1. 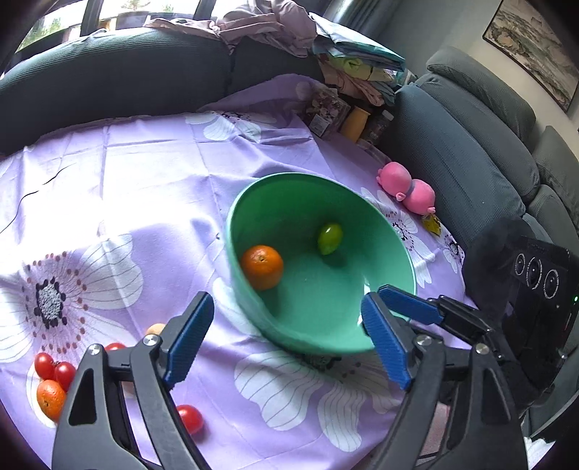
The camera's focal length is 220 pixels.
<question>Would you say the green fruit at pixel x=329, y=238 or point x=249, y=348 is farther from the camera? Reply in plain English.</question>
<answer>In this photo, of the green fruit at pixel x=329, y=238 and point x=249, y=348, the more distant one is the green fruit at pixel x=329, y=238.</answer>
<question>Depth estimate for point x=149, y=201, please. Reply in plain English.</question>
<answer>From where the picture was taken, point x=149, y=201 is about 0.236 m away.</answer>
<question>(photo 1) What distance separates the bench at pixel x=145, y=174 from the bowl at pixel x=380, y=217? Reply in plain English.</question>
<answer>In the real scene, the bench at pixel x=145, y=174 and the bowl at pixel x=380, y=217 are separated by 0.330 m, point to point.</answer>
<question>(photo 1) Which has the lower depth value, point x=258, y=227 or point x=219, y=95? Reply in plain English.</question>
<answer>In the comparison between point x=258, y=227 and point x=219, y=95, the closer to the camera is point x=258, y=227.</answer>
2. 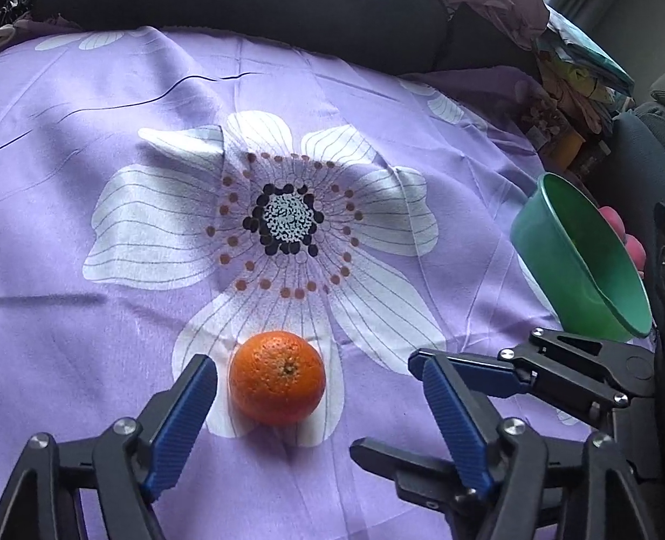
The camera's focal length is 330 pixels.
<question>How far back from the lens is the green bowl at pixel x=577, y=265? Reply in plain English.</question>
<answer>In this image, the depth of the green bowl at pixel x=577, y=265 is roughly 0.207 m.</answer>
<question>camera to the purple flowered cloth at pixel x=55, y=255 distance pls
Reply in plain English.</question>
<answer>Measured from the camera, the purple flowered cloth at pixel x=55, y=255 is 0.123 m away.</answer>
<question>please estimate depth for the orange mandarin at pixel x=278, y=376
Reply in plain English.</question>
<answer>The camera is separated from the orange mandarin at pixel x=278, y=376 by 0.124 m.</answer>
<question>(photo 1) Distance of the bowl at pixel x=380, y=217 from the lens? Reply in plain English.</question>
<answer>From where the picture was taken, the bowl at pixel x=380, y=217 is about 0.271 m away.</answer>
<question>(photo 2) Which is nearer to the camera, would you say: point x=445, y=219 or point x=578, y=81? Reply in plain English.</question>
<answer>When point x=445, y=219 and point x=578, y=81 are compared by distance to the camera, the closer is point x=445, y=219.</answer>
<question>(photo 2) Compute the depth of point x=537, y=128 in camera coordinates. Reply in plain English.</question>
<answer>Point x=537, y=128 lies at roughly 0.553 m from the camera.</answer>
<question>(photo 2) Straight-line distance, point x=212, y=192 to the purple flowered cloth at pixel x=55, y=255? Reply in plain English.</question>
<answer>The actual distance between point x=212, y=192 and the purple flowered cloth at pixel x=55, y=255 is close to 0.098 m.</answer>
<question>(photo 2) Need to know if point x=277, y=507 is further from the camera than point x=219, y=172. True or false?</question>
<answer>false</answer>
